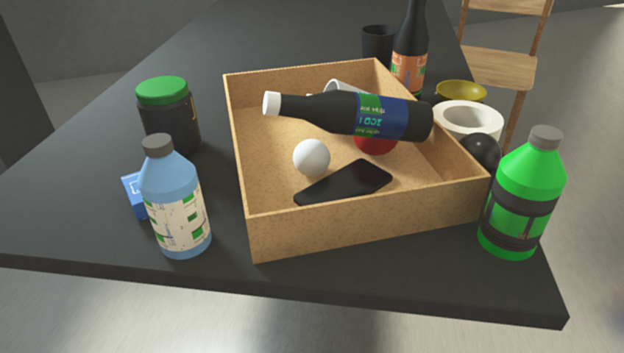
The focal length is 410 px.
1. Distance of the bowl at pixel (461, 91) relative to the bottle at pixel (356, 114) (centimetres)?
about 39.7 centimeters
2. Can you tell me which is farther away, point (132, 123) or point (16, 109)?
point (16, 109)
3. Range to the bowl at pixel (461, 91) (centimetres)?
about 82.6 centimeters
